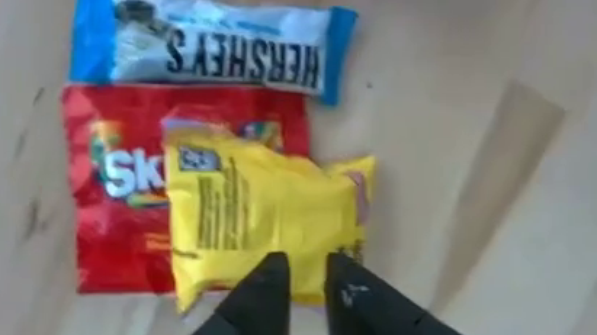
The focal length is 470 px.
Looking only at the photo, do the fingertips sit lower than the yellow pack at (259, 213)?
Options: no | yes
yes

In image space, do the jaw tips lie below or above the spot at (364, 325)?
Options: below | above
above

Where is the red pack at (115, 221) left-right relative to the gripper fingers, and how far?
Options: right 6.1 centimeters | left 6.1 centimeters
left 6.1 centimeters

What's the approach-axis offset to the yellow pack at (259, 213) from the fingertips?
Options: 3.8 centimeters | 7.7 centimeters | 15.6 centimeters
3.8 centimeters

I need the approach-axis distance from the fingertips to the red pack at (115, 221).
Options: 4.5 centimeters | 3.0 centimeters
4.5 centimeters

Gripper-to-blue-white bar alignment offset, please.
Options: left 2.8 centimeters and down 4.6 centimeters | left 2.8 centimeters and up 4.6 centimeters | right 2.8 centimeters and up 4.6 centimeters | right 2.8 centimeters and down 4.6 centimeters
left 2.8 centimeters and up 4.6 centimeters

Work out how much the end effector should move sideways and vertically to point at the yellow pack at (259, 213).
left 1.3 centimeters and up 0.1 centimeters

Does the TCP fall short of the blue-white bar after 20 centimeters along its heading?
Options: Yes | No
No

